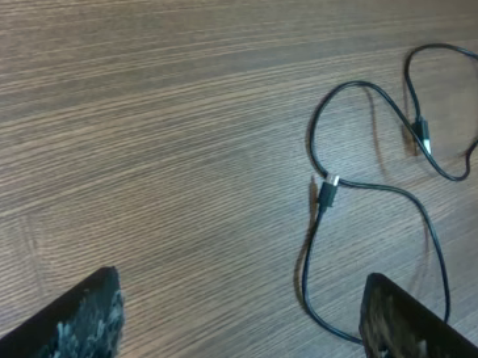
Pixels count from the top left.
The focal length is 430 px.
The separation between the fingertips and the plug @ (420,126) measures 29.9 centimetres.
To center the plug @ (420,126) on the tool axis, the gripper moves 14.4 centimetres right and 7.2 centimetres down.
